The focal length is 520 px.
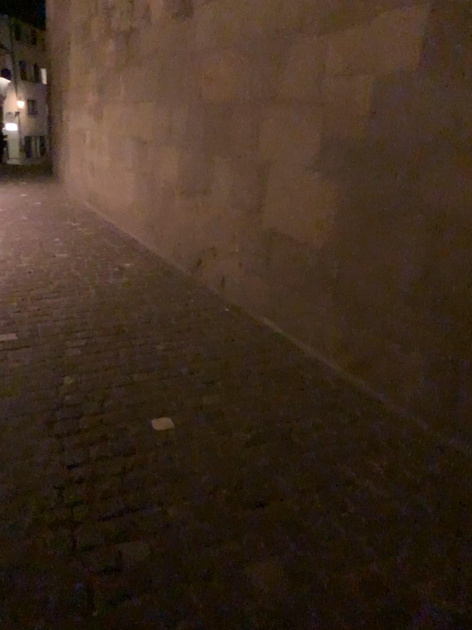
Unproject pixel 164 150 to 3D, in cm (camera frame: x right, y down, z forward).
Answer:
(-65, -145, 480)

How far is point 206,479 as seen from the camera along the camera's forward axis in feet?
6.49

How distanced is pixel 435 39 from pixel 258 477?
1.93 metres

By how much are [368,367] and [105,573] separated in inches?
63.3

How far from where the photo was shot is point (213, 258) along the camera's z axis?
4.10 m

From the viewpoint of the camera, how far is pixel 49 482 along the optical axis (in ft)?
6.34

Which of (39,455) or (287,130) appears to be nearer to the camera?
(39,455)

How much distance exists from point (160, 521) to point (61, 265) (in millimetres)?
3168

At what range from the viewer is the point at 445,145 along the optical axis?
7.16 feet

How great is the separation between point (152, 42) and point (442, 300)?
4044mm

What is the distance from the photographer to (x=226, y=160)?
383 centimetres

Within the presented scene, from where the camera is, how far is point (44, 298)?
148 inches

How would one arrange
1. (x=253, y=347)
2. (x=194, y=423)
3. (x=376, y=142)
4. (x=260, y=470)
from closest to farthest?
1. (x=260, y=470)
2. (x=194, y=423)
3. (x=376, y=142)
4. (x=253, y=347)

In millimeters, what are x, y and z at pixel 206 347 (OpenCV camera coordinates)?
(-167, 227, 3053)

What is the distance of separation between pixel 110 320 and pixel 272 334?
1.06 meters

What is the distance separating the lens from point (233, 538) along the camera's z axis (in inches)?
67.6

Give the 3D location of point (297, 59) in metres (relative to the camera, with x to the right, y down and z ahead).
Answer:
(0.36, -1.43, 2.99)

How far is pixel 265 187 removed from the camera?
3377 mm

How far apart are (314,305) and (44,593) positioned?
2014 mm

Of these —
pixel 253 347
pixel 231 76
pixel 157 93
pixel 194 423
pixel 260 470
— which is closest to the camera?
pixel 260 470

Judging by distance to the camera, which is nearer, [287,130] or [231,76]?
[287,130]

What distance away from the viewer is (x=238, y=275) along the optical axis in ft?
12.4

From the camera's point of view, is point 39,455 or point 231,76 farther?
point 231,76
